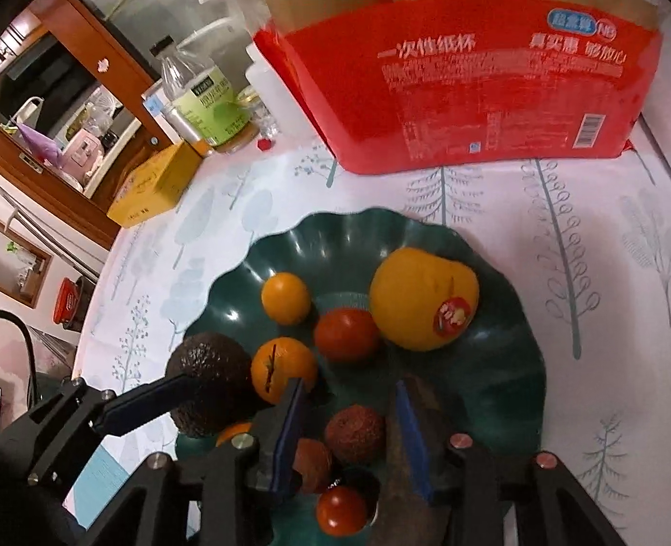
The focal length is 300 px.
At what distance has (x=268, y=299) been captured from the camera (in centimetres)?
18.6

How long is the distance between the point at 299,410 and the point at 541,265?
0.17 meters

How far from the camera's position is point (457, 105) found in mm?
158

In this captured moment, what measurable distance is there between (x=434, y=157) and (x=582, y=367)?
182 mm

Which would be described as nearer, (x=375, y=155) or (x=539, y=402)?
(x=539, y=402)

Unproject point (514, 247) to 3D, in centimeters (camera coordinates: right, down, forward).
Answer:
(11.8, -2.0, 17.0)

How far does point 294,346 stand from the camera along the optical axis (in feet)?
0.52

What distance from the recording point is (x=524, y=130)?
0.543 ft

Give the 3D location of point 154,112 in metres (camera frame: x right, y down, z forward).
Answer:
(-0.300, -0.275, 0.371)

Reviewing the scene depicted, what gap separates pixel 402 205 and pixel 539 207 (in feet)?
0.35

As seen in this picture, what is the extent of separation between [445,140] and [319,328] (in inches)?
6.30

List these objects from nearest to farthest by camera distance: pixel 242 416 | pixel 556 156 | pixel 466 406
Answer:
pixel 466 406, pixel 242 416, pixel 556 156

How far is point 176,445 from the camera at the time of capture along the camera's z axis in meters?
0.17

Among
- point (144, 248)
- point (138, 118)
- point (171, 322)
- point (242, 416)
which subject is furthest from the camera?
point (138, 118)

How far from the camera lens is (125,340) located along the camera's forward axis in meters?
0.29

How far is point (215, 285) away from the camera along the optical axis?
0.22 meters

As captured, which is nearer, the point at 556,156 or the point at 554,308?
the point at 554,308

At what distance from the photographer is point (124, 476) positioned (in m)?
0.20

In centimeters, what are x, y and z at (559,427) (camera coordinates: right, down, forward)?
(12.4, 8.2, 11.2)

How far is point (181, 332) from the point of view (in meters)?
0.25

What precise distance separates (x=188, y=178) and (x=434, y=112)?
359 mm

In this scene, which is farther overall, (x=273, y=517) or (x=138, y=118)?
(x=138, y=118)

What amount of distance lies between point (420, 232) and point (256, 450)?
0.15 meters
